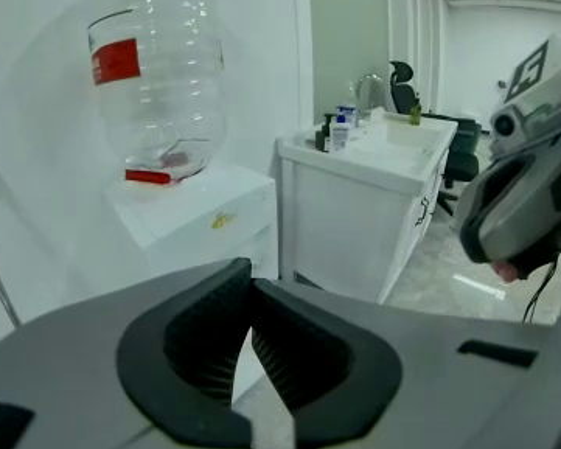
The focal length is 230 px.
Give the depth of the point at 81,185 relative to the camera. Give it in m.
~0.434 metres

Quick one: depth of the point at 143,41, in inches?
~9.2 inches

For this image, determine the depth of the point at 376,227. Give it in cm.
~73.8 centimetres

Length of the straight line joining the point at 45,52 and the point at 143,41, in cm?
~28.5 centimetres

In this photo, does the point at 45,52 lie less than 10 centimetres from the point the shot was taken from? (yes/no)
no

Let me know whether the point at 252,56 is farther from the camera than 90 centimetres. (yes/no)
no

